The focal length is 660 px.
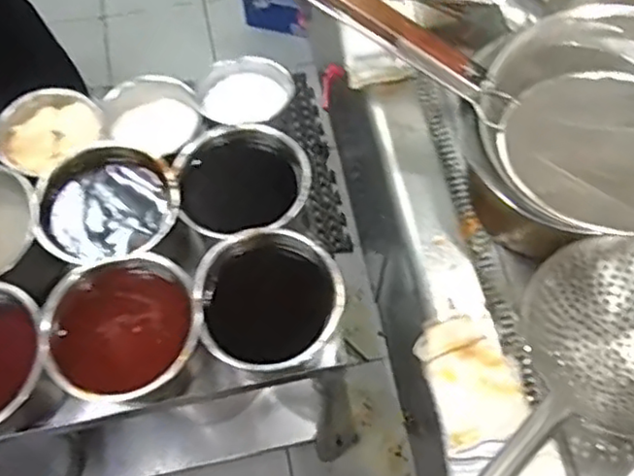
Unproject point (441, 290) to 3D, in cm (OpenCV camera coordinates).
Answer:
(15.8, 6.7, 82.7)

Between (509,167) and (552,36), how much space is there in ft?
0.59

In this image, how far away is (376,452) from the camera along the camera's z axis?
1491 millimetres

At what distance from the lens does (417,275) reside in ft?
2.76

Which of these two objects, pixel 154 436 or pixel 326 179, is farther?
pixel 326 179

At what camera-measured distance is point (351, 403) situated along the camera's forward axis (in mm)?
1543

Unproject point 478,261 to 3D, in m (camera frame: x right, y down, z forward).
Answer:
(0.218, 0.032, 0.879)

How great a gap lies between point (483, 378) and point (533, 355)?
4.45 inches

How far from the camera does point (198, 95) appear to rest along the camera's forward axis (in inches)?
34.69

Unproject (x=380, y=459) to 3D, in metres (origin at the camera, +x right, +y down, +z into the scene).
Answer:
(0.144, 0.499, 1.483)

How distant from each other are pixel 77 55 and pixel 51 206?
1.61 meters

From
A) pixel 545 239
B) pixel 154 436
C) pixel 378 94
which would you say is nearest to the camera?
pixel 545 239

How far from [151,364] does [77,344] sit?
84 millimetres

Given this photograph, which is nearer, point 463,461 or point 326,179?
point 463,461

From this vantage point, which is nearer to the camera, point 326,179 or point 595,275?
point 595,275

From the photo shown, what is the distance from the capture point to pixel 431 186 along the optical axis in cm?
90.8

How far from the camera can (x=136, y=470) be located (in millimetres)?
1270

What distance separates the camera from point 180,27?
2.16 meters

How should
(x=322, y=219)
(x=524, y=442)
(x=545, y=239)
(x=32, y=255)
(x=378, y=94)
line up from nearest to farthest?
1. (x=524, y=442)
2. (x=32, y=255)
3. (x=545, y=239)
4. (x=378, y=94)
5. (x=322, y=219)

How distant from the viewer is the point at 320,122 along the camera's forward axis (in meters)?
1.92

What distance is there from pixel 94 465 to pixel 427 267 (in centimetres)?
77.3

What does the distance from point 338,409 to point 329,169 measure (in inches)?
26.78

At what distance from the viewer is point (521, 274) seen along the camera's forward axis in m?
0.87
